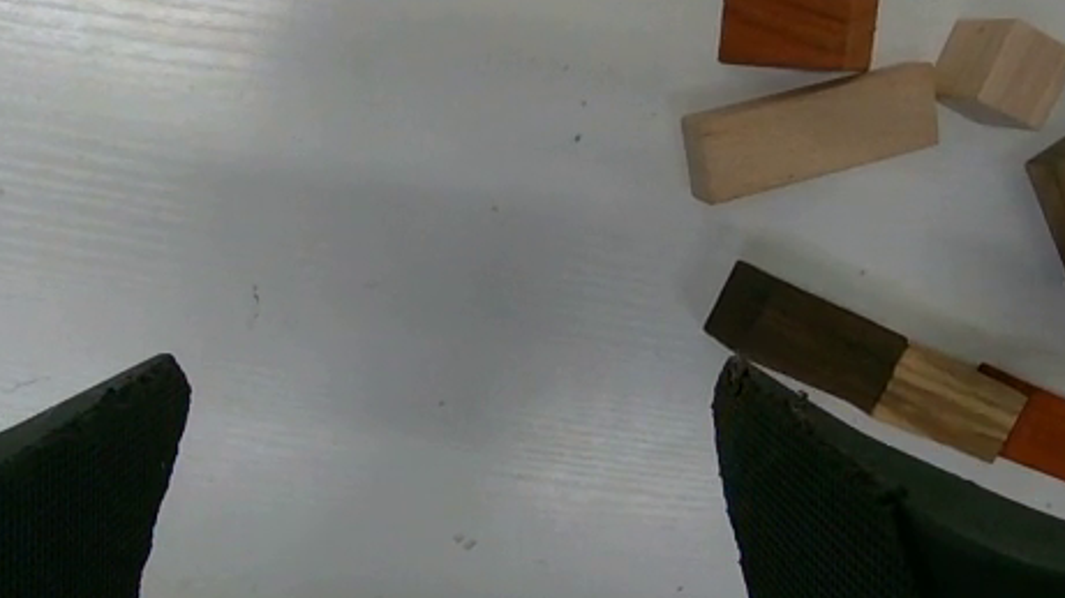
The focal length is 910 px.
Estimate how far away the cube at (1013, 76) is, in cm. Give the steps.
Actual size ≈ 3.9 cm
Opposite edges: (948, 44), (1056, 98)
Size in the image = sqrt((1056 - 948)^2 + (98 - 44)^2) = 121 px
Depth = focal length * actual size / size in the image = 910 * 3.9 / 121 = 29.3 cm
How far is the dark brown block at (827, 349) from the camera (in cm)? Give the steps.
Actual size ≈ 6.6 cm
Opposite edges: (720, 298), (889, 378)
Size in the image = sqrt((889 - 720)^2 + (378 - 298)^2) = 187 px
Depth = focal length * actual size / size in the image = 910 * 6.6 / 187 = 32.1 cm
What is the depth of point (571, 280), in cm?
32.2
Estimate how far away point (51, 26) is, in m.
0.27
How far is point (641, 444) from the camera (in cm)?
34.3
